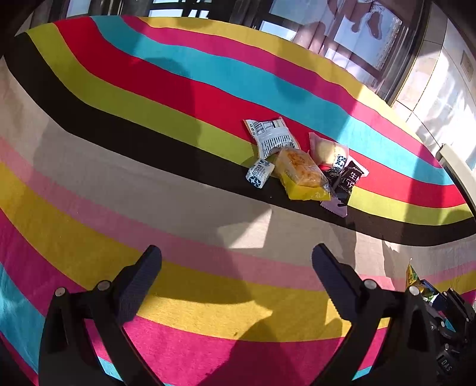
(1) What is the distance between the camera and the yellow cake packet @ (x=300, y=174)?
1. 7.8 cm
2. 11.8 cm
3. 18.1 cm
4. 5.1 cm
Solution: 3
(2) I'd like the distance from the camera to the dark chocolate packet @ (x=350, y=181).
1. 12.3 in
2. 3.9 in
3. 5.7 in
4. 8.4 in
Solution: 4
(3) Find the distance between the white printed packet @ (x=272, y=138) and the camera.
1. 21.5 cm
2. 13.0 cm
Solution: 1
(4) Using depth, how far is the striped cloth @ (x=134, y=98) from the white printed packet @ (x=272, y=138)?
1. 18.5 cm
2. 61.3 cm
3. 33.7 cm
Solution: 1
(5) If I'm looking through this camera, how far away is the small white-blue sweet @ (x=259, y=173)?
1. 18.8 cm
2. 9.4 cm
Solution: 1
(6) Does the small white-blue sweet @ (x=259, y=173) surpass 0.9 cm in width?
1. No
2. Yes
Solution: 2
